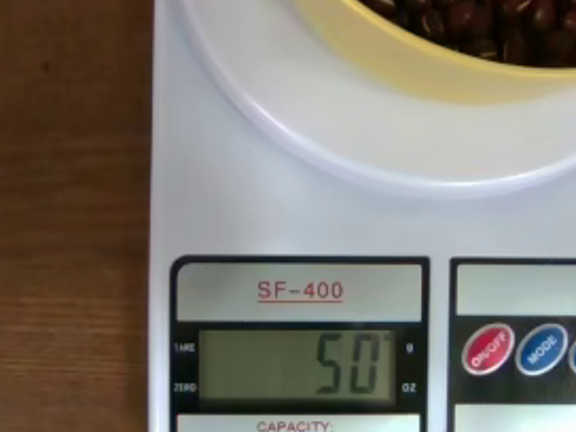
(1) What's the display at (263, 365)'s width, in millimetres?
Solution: 18 mm.
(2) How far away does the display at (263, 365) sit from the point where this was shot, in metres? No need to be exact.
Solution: 0.18 m.
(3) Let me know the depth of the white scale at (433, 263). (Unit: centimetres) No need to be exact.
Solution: 18 cm.
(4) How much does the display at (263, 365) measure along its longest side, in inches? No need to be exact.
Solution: 2 in.
